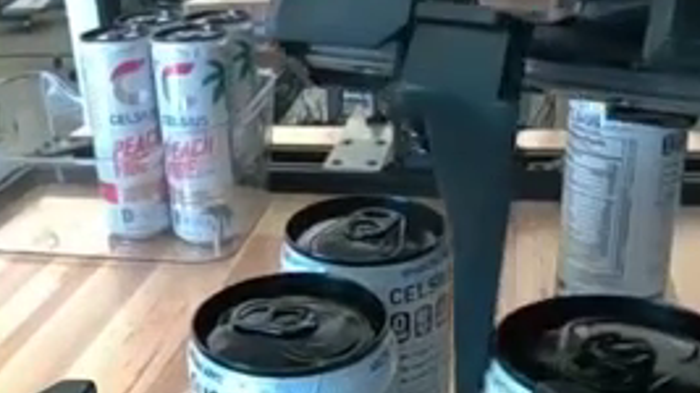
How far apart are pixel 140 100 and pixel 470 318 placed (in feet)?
1.543

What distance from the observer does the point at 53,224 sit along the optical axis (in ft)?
2.317

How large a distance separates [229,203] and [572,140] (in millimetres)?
288

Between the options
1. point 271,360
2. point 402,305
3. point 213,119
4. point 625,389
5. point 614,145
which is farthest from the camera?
point 213,119

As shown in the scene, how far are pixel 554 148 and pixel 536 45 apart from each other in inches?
21.88

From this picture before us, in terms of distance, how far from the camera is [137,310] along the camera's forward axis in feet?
1.862

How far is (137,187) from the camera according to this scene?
64.7 centimetres

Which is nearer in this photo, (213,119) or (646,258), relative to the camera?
(646,258)

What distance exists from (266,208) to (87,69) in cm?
19.0

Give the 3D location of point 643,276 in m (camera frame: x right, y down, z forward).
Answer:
(0.151, 0.042, 0.459)

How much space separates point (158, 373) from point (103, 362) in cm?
4.1

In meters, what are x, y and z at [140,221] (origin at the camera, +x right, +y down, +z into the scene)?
(-0.166, 0.019, 0.658)

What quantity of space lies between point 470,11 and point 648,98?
44mm

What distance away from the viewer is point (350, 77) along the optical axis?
201mm

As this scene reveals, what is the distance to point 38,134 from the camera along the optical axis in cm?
74.0

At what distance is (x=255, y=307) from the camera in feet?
0.783

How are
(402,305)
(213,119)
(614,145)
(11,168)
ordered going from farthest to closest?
1. (11,168)
2. (213,119)
3. (614,145)
4. (402,305)

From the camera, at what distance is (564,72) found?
20.0cm

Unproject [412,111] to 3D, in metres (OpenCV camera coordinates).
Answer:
(0.013, -0.018, 0.190)

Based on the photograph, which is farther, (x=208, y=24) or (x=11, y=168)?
(x=11, y=168)

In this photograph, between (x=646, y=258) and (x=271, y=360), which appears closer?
(x=271, y=360)

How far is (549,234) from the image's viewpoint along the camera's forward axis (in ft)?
2.178

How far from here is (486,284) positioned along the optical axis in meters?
0.198
